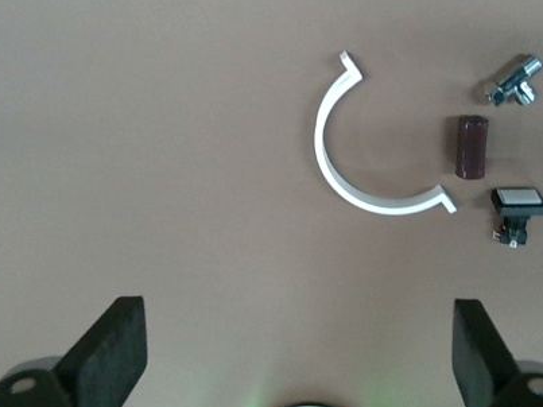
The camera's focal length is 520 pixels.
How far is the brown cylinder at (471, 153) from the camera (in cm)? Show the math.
True span ≈ 6.5 cm
Edge pixels: (470, 179), (473, 115)
Span in the image = sqrt((473 - 470)^2 + (179 - 115)^2) = 64 px
Depth = focal length * true span / span in the image = 520 * 6.5 / 64 = 52.8 cm
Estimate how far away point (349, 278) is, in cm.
59.5
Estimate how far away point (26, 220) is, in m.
0.58
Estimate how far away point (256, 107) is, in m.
0.54
